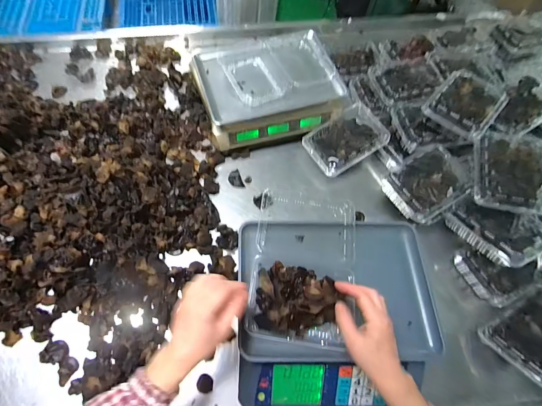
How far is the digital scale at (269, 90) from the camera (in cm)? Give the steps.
Opposite edges: (204, 104), (339, 74)
Actual size: about 36.7 cm
Apparent size = sqrt((339 - 204)^2 + (104 - 74)^2) = 138 px
Focal length: about 310 px
Depth = focal length * actual size / apparent size = 310 * 36.7 / 138 = 82.4 cm
